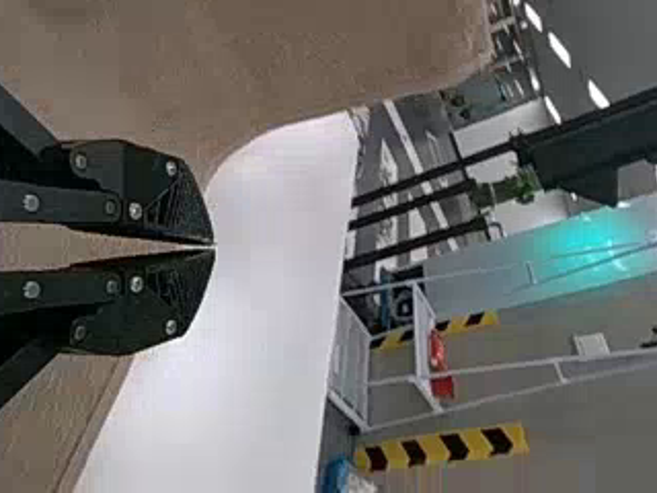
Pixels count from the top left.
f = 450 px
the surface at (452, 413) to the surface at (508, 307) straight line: 0.64 m
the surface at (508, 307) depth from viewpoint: 2.25 m
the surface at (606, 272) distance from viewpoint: 2.08 m
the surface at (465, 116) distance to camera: 9.92 m
